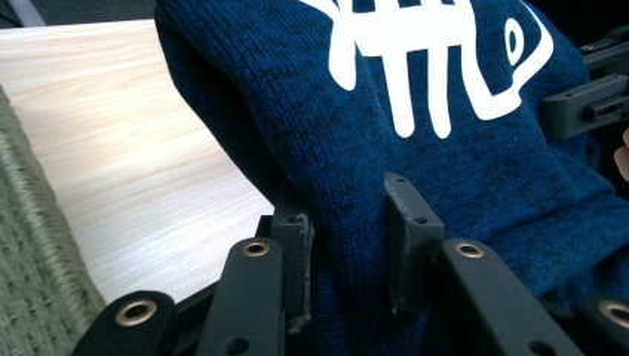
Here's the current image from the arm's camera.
[request] Between point x=353, y=198 and point x=89, y=226, which is nearer the lens?
[reply] point x=353, y=198
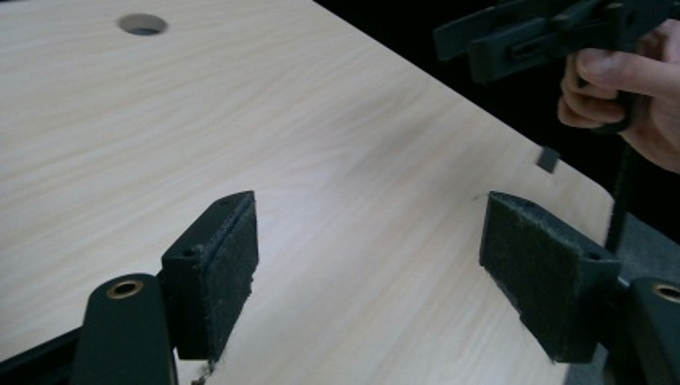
[request] Between point x=244, y=324 and point x=87, y=18, which is nearer the lens?
[reply] point x=244, y=324
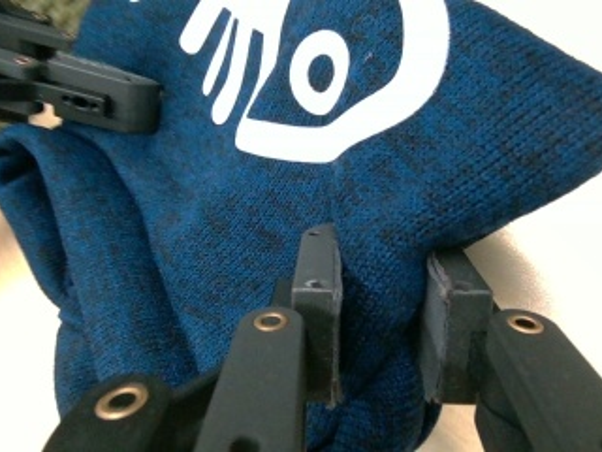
[request] Between point x=315, y=91 and point x=19, y=321, which is nearer the lens?
[reply] point x=315, y=91
